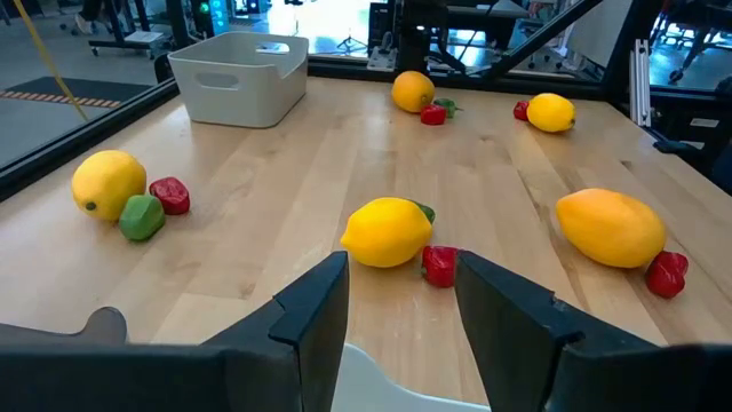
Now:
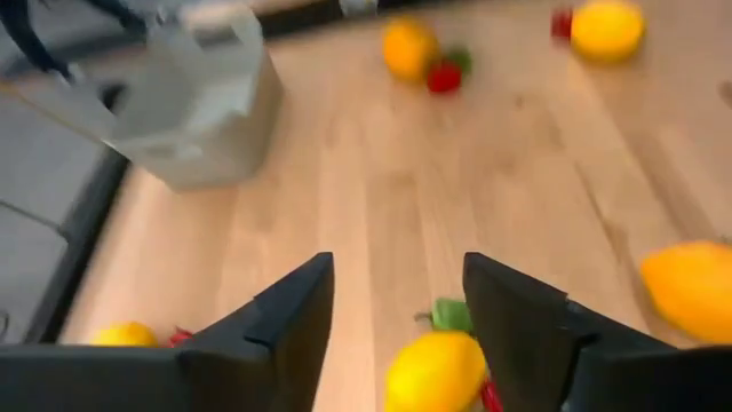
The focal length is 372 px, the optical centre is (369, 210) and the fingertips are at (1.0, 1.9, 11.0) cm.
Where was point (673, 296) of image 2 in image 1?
[578, 218]
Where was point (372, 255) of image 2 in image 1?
[351, 183]
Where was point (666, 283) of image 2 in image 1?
[574, 210]
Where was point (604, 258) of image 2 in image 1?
[532, 217]
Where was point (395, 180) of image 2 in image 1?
[381, 153]
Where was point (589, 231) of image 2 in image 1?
[523, 204]
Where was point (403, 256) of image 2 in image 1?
[376, 189]
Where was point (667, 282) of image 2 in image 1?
[575, 209]
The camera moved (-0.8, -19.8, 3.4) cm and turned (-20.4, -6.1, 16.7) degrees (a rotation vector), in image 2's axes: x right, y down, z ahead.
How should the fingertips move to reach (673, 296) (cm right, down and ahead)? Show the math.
In image 1: (578, 218)
Lens distortion: small
With the camera's turn undone = (578, 218) rotated by (20.4, 6.1, -16.7) degrees = (628, -2)
Shift in y = -2 − 296 = -298 px
Pixels from centre = -2 − 210 = -212 px
Depth = (focal length × move down − pixels from centre × move ahead) ÷ shift = (372 × (-19.8) − (-212) × 3.4) ÷ (-298) = (-7365.6 − (-720.8)) ÷ (-298) = -6644.8 ÷ (-298) = 22.3 cm
Right of the camera ≈ 18.5 cm
Down from the camera ≈ 5.3 cm
Offset = (right, down, depth) − fingertips = (18.5, 5.3, 22.3) − (1.0, 1.9, 11.0) = (17.5, 3.4, 11.3) cm
If I closed now, would that point be between the fingertips? no
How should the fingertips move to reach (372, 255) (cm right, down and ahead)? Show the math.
In image 1: (351, 183)
Lens distortion: small
With the camera's turn undone = (351, 183) rotated by (20.4, 6.1, -16.7) degrees = (362, 43)
Shift in y = 43 − 255 = -212 px
Pixels from centre = 43 − 210 = -167 px
Depth = (focal length × move down − pixels from centre × move ahead) ÷ shift = (372 × (-19.8) − (-167) × 3.4) ÷ (-212) = (-7365.6 − (-567.8)) ÷ (-212) = -6797.8 ÷ (-212) = 32.1 cm
Right of the camera = (x − centre x) × depth ÷ focal length = (372 − 369) × 32.1 ÷ 372 = 0.3 cm
Down from the camera = (y − centre y) × depth ÷ focal length = (255 − 210) × 32.1 ÷ 372 = 3.9 cm
Offset = (right, down, depth) − fingertips = (0.3, 3.9, 32.1) − (1.0, 1.9, 11.0) = (-0.7, 2.0, 21.1) cm
If I closed now, would that point be between the fingertips? no
